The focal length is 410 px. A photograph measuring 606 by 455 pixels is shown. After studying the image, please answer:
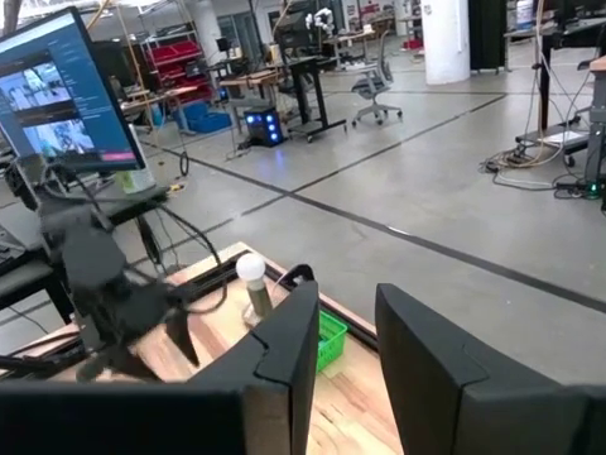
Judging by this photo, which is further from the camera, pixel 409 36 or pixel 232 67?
pixel 409 36

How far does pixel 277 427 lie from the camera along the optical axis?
0.051m

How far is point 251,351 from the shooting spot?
68mm

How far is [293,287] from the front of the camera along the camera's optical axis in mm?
940

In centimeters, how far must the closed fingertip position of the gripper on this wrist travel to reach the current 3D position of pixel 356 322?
69.4

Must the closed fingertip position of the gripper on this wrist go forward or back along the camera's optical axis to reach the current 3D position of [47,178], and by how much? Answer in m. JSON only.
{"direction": "forward", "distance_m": 0.464}

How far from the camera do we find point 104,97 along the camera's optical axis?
1083 millimetres

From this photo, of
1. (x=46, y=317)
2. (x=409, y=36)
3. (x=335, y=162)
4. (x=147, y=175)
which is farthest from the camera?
(x=409, y=36)

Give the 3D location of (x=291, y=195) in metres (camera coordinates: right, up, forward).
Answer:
(-0.105, 0.286, 3.653)

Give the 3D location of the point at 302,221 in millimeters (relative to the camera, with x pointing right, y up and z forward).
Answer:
(-4, 43, 3158)

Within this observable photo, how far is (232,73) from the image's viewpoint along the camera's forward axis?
5.716 metres

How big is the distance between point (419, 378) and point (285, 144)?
5.103 m

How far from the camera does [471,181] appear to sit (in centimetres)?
321.2

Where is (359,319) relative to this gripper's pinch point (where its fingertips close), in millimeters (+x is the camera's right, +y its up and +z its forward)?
(97, -159, 685)

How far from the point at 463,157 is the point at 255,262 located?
332.2 cm

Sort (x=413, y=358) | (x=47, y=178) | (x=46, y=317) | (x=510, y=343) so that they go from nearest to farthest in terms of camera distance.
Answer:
(x=413, y=358), (x=47, y=178), (x=510, y=343), (x=46, y=317)

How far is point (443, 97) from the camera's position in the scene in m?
5.636

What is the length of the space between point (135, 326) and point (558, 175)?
3371 mm

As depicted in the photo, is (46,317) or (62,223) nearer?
(62,223)

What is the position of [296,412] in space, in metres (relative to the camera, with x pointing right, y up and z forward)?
(-0.001, -0.031, 0.067)

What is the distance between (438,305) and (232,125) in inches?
190.23

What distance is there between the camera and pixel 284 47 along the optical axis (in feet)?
15.832

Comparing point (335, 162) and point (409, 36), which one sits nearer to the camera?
point (335, 162)

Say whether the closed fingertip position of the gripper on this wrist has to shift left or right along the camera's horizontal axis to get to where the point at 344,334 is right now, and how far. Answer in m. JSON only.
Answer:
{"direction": "right", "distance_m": 0.061}

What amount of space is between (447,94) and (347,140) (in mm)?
2044

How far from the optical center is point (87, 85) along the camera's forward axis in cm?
108.9

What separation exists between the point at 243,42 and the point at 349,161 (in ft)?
9.396
